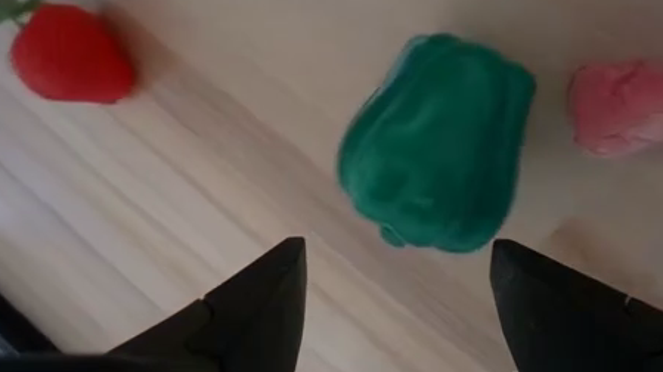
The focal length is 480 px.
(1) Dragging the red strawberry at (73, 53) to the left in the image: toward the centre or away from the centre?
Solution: Away from the centre.
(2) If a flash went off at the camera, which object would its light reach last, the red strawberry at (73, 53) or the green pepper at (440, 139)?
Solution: The red strawberry.
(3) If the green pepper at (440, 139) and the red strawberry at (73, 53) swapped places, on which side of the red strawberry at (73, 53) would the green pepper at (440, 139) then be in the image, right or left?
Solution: Left.
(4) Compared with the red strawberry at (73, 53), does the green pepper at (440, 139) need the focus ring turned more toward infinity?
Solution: No.
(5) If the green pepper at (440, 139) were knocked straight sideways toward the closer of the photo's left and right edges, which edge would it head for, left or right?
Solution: Right.
